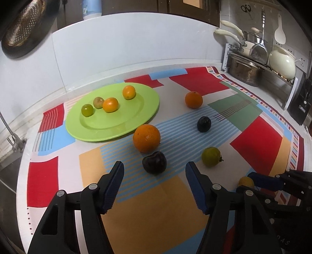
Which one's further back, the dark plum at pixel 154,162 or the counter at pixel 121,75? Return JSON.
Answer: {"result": "counter"}
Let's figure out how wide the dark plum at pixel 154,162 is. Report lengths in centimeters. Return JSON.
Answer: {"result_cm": 3.0}
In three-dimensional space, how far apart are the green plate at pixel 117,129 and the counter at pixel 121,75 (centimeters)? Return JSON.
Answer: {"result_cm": 22.4}
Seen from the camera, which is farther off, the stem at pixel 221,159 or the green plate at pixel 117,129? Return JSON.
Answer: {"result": "green plate"}
